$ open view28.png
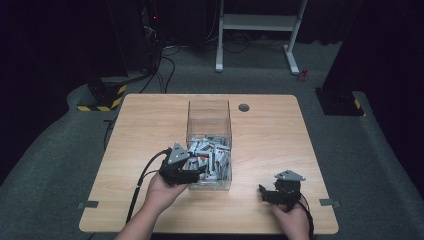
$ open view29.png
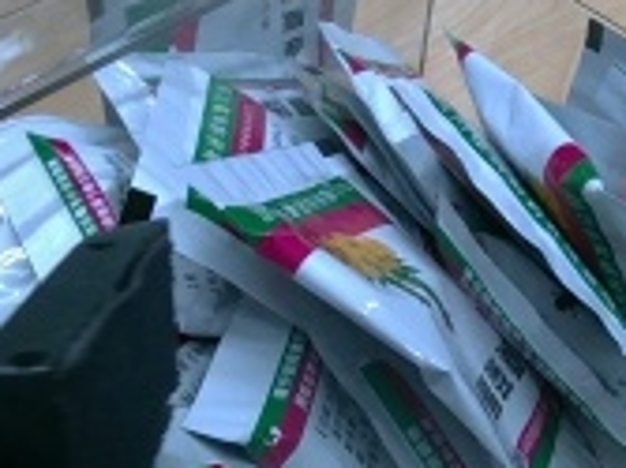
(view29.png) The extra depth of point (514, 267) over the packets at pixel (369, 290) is 4.0 cm.
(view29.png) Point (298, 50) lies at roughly 19.8 cm from the camera.
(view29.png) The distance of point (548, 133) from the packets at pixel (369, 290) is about 6.2 cm.
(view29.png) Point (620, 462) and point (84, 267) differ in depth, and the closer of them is point (84, 267).
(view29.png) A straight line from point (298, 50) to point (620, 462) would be 11.7 cm long.
